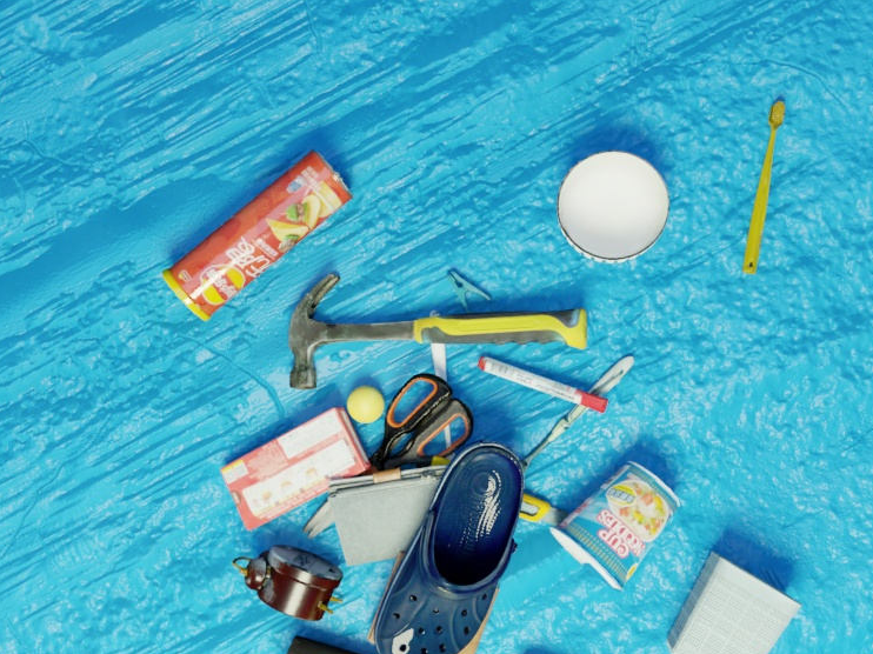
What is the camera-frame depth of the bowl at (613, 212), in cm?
114.7
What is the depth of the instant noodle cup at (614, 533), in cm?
110.8
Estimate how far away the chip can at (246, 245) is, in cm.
117.7
